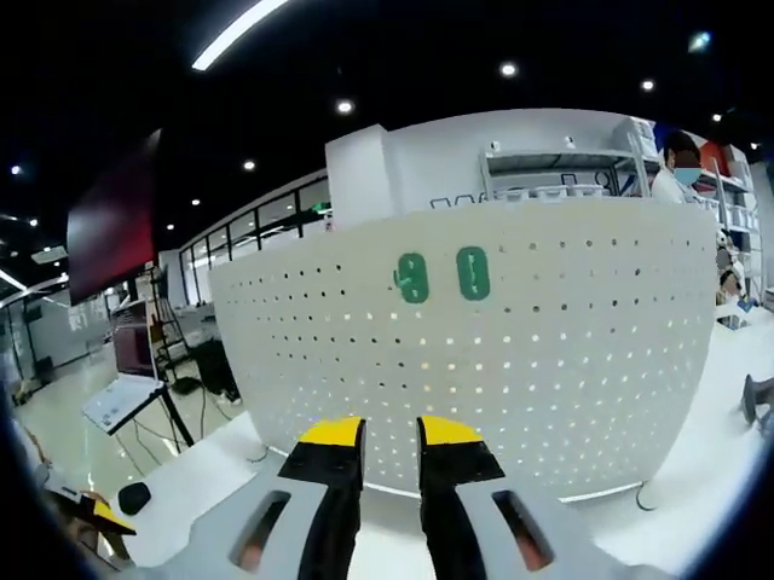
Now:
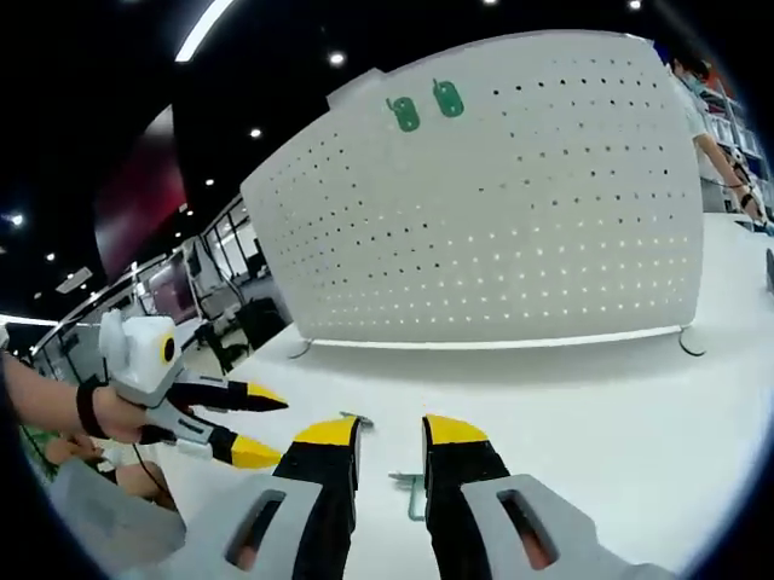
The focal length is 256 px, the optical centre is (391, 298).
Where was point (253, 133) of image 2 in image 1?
[246, 165]
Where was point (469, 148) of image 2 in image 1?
[481, 342]
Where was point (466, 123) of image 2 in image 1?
[488, 310]
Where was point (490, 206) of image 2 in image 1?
[485, 403]
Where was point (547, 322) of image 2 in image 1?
hidden
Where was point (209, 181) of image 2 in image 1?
[195, 202]
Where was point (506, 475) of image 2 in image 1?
on the gripper
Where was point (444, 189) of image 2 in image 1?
[439, 378]
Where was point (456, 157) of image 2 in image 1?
[463, 349]
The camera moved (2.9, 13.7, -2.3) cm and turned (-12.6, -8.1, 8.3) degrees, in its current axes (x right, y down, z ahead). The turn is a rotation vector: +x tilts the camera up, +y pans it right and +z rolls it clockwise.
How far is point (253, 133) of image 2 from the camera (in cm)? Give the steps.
Same point in image 1: (246, 165)
Lens distortion: too large to triangulate
Depth by eye ≈ 274.9 cm
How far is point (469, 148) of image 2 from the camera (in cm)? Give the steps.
Same point in image 1: (481, 342)
Lens distortion: too large to triangulate
Depth by eye ≈ 22.6 cm
